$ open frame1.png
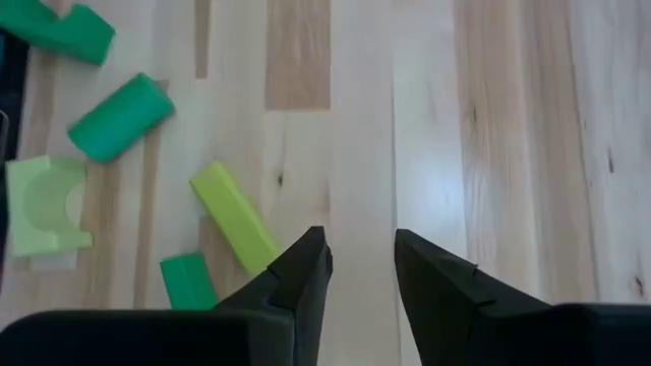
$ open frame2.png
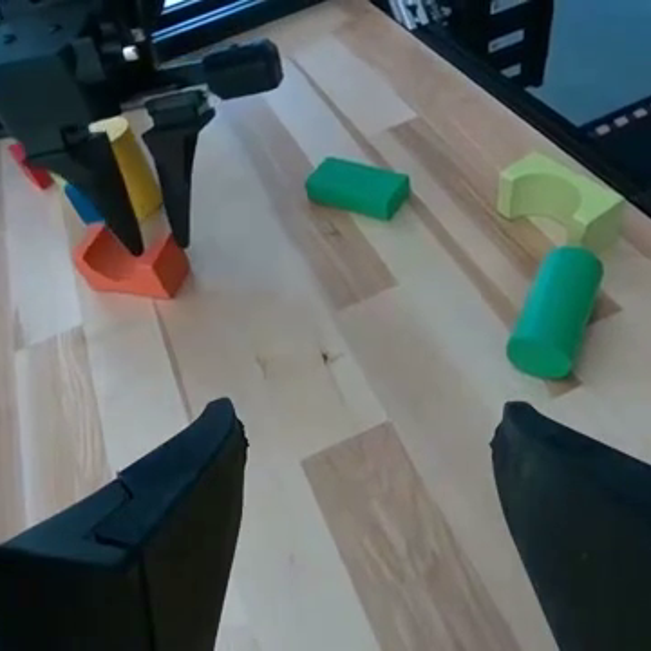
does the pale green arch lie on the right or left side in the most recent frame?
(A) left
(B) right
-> (B)
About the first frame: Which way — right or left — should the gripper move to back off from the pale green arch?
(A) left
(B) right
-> (B)
